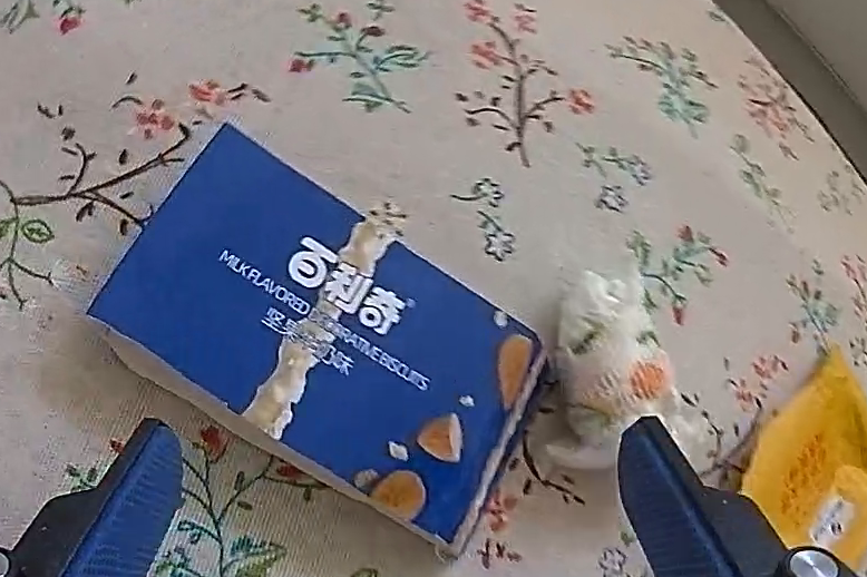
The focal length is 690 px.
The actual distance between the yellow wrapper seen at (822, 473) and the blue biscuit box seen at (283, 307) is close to 195 mm.
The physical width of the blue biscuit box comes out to 99 mm.
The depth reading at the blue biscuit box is 146 mm.
